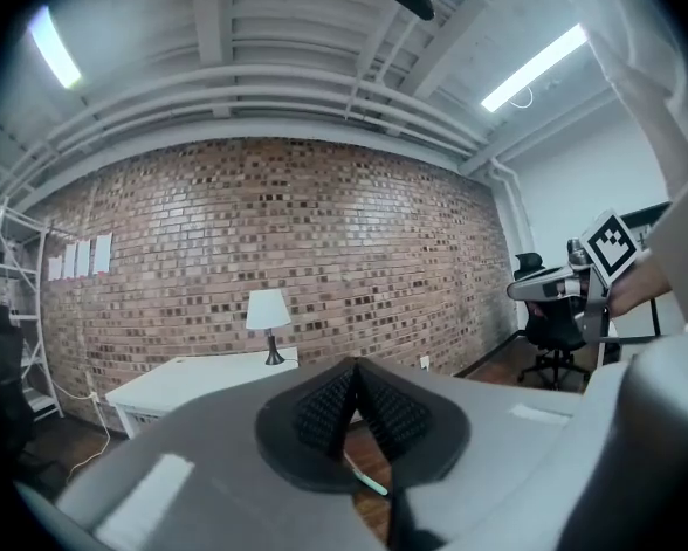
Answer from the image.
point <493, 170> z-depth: 1.67 m
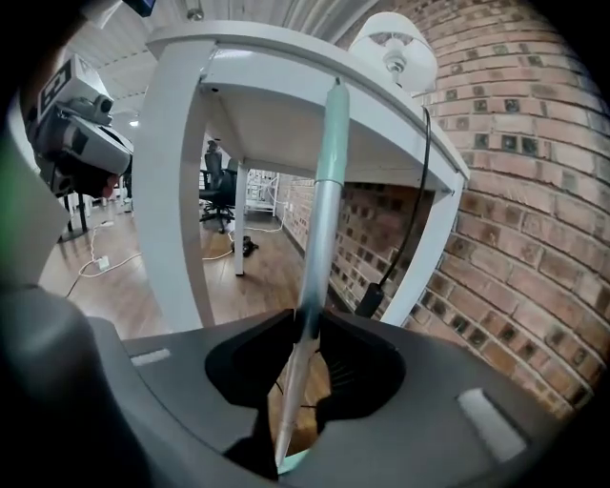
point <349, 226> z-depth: 0.73 m
